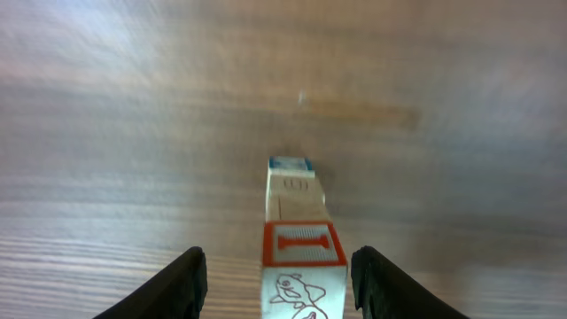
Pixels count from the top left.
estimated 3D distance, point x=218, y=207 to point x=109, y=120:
10 cm
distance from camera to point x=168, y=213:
22 cm
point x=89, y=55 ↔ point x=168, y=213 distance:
12 cm
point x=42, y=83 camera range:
19 cm
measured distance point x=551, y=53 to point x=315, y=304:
23 cm
